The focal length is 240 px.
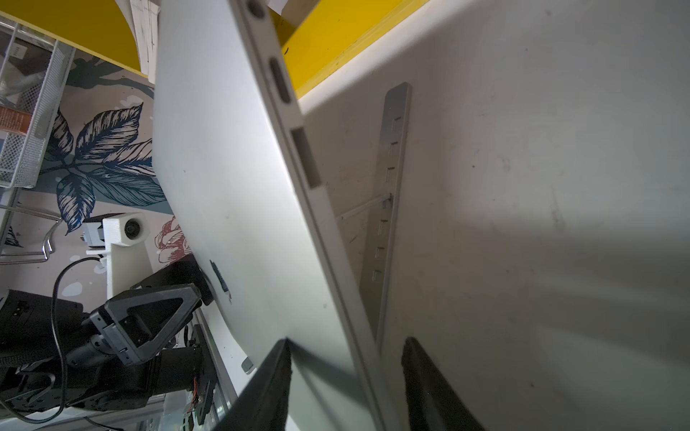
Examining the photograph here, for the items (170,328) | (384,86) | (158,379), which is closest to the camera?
(384,86)

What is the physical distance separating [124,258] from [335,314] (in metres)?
0.322

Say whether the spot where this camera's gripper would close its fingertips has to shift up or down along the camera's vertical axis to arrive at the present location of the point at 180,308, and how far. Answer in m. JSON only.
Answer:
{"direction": "down", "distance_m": 0.038}

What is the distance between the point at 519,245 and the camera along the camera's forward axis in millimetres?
105

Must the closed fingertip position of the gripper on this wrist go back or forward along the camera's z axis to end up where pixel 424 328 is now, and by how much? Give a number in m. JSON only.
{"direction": "forward", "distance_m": 0.036}

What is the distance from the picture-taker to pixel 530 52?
11.5 centimetres

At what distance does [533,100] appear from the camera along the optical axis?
111mm

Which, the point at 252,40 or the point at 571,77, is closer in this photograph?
the point at 252,40

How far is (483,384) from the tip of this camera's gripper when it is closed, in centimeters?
6.4

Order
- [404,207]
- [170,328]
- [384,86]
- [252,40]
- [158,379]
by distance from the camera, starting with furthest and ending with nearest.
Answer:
[158,379] > [170,328] > [384,86] > [404,207] > [252,40]

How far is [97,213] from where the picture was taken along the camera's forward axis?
0.588 meters

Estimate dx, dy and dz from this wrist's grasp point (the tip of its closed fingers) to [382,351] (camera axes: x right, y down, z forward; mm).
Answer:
(22, 29, 54)

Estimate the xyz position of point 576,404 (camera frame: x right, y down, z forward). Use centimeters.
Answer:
(8.0, 6.3, 8.4)

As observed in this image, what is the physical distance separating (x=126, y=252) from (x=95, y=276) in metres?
0.498

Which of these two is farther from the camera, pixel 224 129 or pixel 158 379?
pixel 158 379

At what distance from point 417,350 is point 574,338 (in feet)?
0.188

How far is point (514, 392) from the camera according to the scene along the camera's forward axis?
9.8 centimetres

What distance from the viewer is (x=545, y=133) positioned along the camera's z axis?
0.344ft

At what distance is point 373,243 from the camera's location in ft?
0.552

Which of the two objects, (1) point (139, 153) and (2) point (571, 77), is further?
(1) point (139, 153)

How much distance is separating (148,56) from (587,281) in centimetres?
41.4

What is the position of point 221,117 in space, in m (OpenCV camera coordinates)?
(-0.037, -0.026, 0.071)

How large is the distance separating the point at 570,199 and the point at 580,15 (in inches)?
2.95

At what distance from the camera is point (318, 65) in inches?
10.76

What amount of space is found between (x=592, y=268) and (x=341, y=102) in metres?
0.217

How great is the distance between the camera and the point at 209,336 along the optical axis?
17.68 inches

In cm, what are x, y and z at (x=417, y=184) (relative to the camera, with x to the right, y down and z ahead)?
(4.5, -1.6, 15.2)
